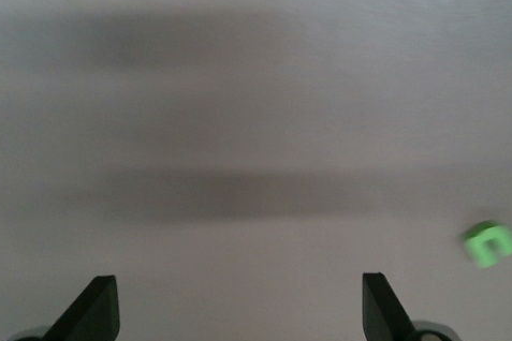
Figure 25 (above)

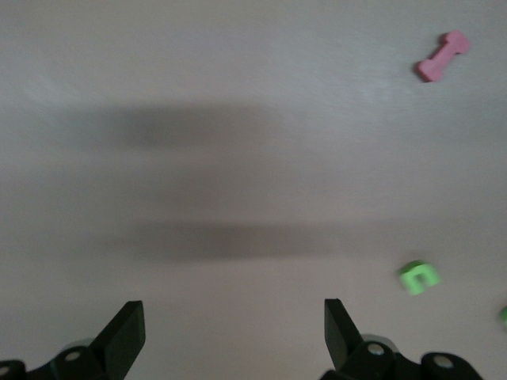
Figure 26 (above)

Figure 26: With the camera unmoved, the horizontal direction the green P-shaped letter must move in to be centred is left.
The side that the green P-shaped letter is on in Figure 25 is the right.
